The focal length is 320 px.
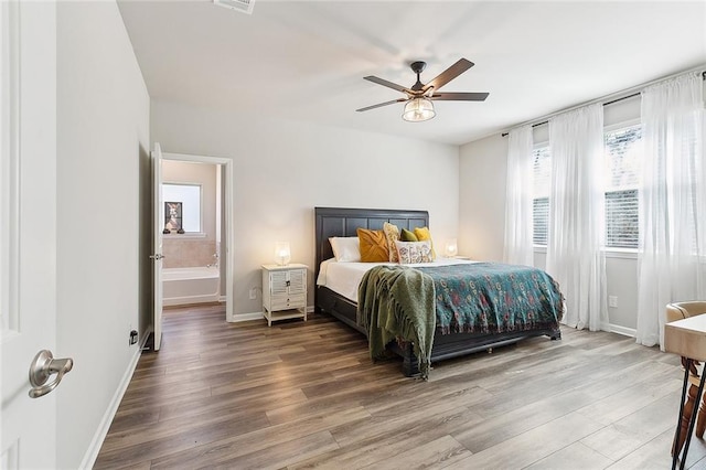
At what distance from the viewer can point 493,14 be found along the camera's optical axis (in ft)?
7.48

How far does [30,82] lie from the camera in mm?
614

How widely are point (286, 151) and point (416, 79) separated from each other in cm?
202

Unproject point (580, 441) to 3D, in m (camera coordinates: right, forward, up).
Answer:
(1.28, 1.80, -1.16)

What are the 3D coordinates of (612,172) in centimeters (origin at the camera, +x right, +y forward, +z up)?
(305, 375, 73)

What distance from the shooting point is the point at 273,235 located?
4387 millimetres

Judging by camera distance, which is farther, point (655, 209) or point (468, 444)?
point (655, 209)

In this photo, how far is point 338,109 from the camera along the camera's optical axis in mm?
4059

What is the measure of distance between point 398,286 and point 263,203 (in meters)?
2.46

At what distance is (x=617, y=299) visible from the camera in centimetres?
371

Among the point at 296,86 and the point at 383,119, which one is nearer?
the point at 296,86

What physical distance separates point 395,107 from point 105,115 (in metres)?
3.03

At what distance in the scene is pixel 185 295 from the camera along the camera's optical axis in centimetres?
499

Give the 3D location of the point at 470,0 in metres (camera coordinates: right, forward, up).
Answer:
(0.78, 2.13, 1.56)

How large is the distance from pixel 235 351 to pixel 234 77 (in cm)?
271

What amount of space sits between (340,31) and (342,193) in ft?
8.41

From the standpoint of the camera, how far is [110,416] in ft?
6.38

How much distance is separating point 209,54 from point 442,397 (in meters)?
3.35

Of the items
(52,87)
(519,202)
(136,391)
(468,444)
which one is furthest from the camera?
(519,202)

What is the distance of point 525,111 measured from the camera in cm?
418

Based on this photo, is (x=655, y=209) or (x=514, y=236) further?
(x=514, y=236)

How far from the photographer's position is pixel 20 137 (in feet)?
1.94

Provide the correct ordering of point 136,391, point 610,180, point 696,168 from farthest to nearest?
point 610,180 > point 696,168 > point 136,391
